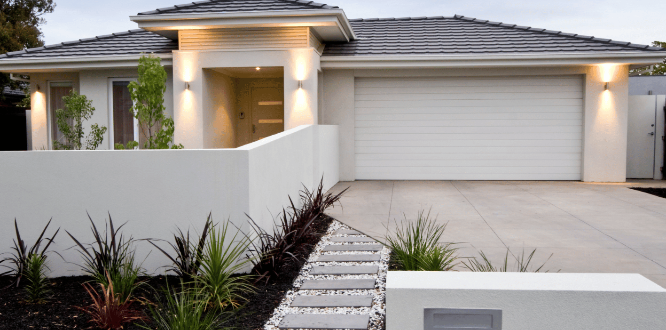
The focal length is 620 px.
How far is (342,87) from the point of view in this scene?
13.7 m

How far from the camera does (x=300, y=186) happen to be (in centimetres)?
854

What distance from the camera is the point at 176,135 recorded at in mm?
12938

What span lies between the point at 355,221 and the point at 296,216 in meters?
1.64

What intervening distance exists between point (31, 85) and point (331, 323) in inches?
501

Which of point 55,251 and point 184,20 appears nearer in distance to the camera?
point 55,251

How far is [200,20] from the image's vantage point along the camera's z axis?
12.1m

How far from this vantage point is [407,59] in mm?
13051

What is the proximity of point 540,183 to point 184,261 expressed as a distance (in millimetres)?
9543

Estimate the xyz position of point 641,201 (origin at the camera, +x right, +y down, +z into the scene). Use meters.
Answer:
(5.07, 0.61, 10.27)

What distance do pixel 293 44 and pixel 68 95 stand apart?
5.87 metres

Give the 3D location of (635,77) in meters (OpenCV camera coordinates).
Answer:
(10.10, -2.89, 21.00)

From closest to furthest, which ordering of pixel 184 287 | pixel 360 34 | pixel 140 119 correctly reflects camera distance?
pixel 184 287 → pixel 140 119 → pixel 360 34

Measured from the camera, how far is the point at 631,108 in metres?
14.1

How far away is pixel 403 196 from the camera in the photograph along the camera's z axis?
1091 cm

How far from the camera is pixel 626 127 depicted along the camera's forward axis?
1329 centimetres

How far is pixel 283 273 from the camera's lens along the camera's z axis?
577 cm

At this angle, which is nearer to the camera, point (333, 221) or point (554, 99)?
point (333, 221)

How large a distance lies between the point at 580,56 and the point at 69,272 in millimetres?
10670

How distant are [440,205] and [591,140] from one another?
517 centimetres

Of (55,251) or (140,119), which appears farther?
(140,119)

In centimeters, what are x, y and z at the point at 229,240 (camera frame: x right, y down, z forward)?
(-95, 69, 560)

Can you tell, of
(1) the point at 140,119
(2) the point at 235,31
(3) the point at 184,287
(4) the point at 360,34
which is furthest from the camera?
(4) the point at 360,34
